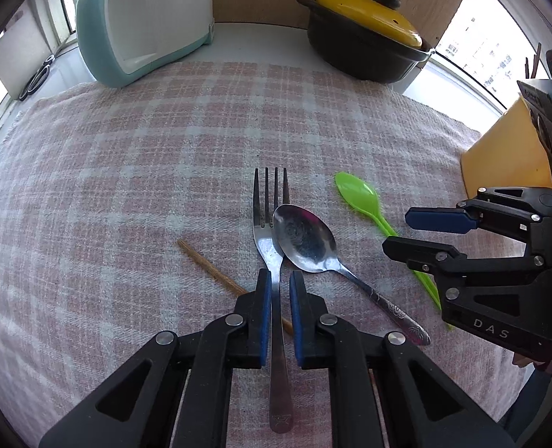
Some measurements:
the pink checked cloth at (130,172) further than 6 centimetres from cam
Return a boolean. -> True
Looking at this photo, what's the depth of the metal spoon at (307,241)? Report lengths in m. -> Roughly 0.140 metres.
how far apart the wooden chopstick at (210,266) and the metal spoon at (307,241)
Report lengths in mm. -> About 63 millimetres apart.
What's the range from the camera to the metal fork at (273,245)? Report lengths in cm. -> It's 13.9 centimetres away.
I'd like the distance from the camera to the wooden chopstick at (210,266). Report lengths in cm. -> 13.3 centimetres or so.
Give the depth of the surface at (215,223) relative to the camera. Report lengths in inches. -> Depth: 5.6 inches.
